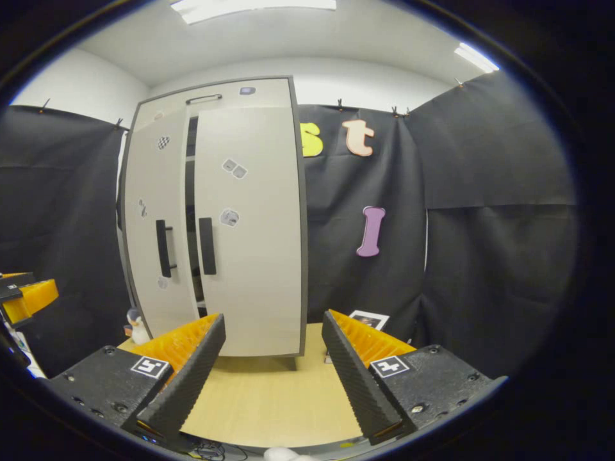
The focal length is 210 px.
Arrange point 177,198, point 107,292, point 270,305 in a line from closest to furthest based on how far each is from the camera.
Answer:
point 177,198, point 270,305, point 107,292

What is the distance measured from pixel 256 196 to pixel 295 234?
0.136 metres

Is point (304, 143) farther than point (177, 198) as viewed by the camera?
Yes

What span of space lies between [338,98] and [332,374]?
1.548m

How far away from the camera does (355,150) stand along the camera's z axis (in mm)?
1044

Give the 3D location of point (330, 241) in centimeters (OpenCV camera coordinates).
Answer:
(12.6, 6.7, 107.9)

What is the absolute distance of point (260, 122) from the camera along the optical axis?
441 millimetres

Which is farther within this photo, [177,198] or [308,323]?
[308,323]

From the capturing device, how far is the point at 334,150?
1.039 m

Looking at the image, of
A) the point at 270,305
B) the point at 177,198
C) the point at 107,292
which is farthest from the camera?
the point at 107,292

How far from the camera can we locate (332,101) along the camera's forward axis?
101.0cm

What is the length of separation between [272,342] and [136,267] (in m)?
0.461

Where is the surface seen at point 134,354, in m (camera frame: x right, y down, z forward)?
(-0.077, 0.067, 0.051)

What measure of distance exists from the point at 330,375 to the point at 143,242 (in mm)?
748

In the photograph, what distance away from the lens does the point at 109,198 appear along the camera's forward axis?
2.556ft

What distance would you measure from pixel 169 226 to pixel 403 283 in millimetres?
1239

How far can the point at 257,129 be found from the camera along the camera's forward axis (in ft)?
1.447

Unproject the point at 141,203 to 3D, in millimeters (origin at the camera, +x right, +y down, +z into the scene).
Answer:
(-417, -83, 392)

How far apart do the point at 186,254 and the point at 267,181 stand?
0.271 metres

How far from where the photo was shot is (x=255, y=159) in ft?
1.468

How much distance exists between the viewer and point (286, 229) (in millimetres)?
478

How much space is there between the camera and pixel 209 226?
428 mm

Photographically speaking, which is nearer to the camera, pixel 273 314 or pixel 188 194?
pixel 188 194
